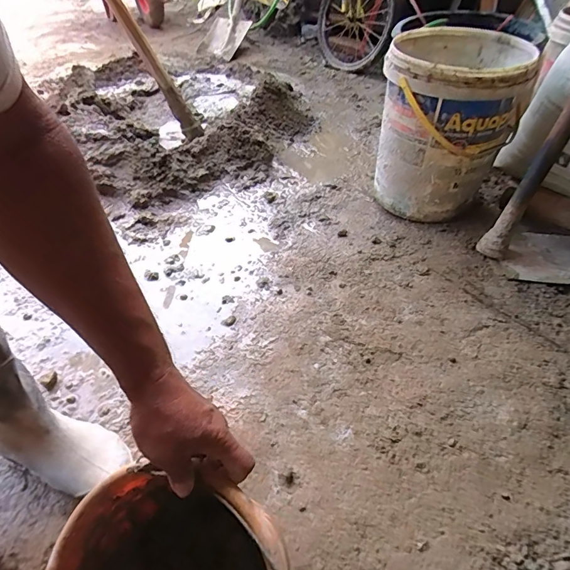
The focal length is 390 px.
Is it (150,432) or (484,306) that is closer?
(150,432)

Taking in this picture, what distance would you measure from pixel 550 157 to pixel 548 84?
0.709ft

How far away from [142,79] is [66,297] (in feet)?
5.305

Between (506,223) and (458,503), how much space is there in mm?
573

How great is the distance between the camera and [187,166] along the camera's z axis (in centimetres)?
118.8

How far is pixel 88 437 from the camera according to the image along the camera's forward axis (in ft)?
1.994

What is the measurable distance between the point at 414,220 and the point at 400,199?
0.204ft

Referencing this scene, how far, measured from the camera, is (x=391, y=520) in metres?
0.546

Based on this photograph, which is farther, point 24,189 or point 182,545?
point 182,545

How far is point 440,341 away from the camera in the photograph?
0.764m

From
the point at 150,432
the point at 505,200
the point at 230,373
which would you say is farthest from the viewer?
the point at 505,200

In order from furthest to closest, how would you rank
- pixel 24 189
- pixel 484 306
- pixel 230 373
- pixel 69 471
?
pixel 484 306 > pixel 230 373 > pixel 69 471 > pixel 24 189

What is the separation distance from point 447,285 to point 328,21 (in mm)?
1622

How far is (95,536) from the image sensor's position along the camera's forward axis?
420 mm

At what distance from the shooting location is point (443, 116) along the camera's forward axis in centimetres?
81.8

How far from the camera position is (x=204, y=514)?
465 millimetres

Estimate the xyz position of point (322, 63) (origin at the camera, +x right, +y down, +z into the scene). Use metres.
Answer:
(0.177, -1.050, 1.866)

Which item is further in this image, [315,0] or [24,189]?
[315,0]

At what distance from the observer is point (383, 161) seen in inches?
40.03

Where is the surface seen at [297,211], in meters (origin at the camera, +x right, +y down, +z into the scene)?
(0.034, -0.206, 1.101)

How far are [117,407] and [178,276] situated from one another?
0.338 metres

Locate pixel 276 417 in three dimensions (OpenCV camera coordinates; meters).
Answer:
(-0.014, 0.227, 0.673)

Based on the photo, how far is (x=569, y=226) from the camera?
0.982 metres
